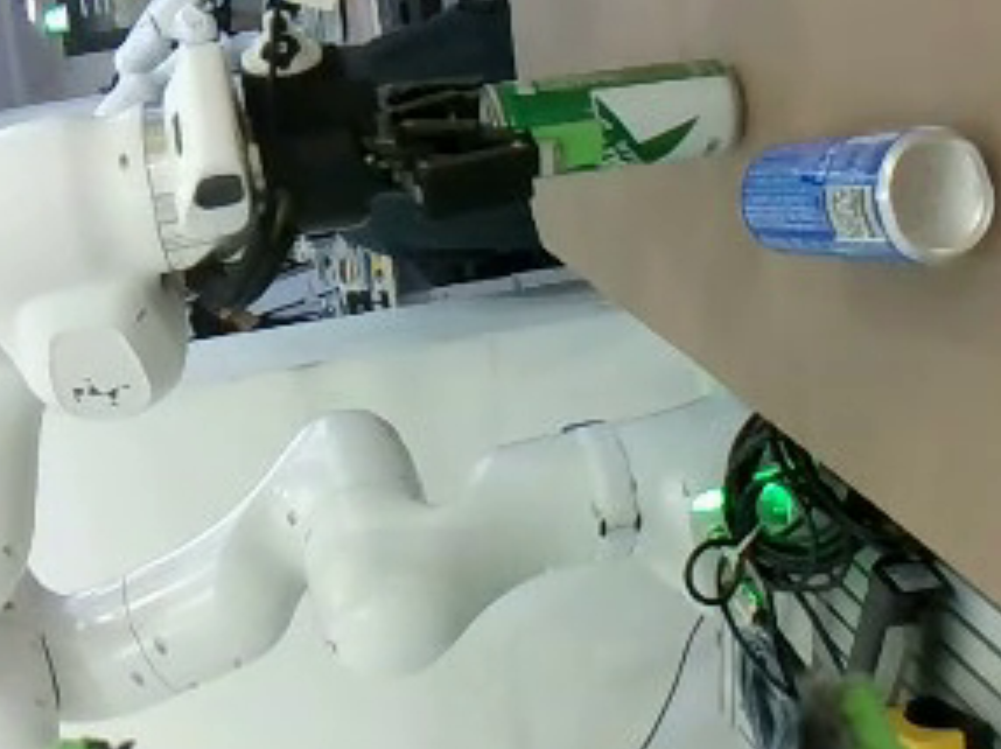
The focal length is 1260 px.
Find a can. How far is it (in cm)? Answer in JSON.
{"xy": [908, 194], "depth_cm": 46.5}
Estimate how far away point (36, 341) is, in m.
0.601
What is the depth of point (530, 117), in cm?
63.0
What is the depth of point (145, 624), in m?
0.902
